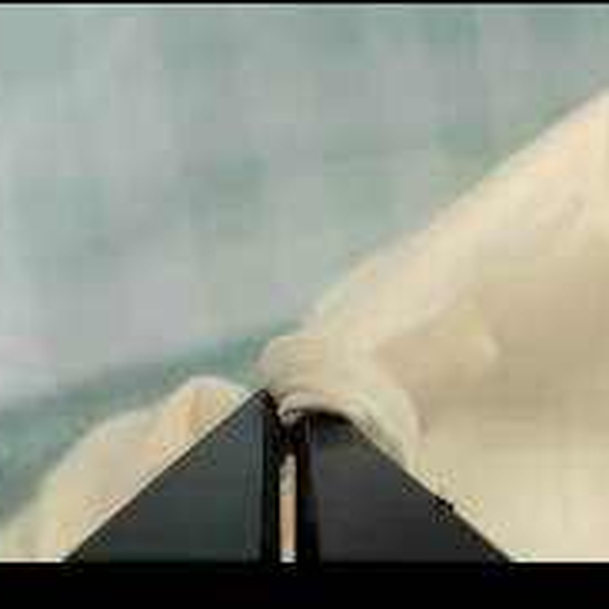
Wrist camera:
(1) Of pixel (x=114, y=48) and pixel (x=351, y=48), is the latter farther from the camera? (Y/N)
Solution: Y
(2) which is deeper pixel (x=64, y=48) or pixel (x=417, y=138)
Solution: pixel (x=417, y=138)
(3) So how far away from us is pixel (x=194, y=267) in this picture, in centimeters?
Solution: 37.3 cm
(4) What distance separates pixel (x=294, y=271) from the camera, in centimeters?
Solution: 39.9 cm
